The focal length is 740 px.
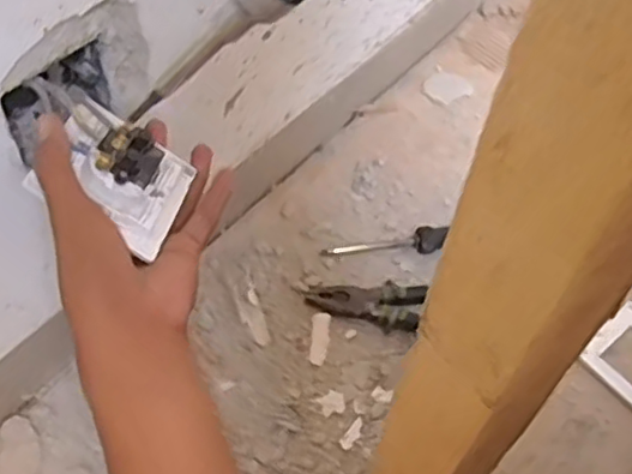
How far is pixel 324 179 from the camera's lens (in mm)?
762

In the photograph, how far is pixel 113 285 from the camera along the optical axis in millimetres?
371

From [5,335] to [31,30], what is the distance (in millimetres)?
237

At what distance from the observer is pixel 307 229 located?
2.384 feet

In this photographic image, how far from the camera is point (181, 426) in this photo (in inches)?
13.75

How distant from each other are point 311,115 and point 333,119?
0.025 m

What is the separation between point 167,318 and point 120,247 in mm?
46

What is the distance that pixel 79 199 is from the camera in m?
0.382

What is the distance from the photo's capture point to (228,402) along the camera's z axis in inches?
24.36

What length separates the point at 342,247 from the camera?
719 millimetres

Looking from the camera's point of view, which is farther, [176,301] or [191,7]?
[191,7]

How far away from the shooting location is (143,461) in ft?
1.115

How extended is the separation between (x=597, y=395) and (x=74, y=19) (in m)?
0.520

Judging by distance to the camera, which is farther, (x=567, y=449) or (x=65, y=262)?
(x=567, y=449)

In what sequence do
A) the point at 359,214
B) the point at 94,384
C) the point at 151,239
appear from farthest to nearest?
the point at 359,214 > the point at 151,239 > the point at 94,384

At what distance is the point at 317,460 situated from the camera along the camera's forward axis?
1.974 feet

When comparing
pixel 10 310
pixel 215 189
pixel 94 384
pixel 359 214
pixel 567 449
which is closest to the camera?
pixel 94 384

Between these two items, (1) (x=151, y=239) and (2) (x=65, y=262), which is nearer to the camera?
(2) (x=65, y=262)

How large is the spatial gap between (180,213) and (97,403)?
13.6 cm

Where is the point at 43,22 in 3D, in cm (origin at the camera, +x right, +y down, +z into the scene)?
(-14.3, -11.3, 38.2)

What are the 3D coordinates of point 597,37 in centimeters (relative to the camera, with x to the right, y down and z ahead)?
(4.7, -3.3, 12.6)

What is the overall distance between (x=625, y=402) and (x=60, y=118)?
52.1cm

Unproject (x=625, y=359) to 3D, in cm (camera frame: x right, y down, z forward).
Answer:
(27.6, 11.0, 68.2)
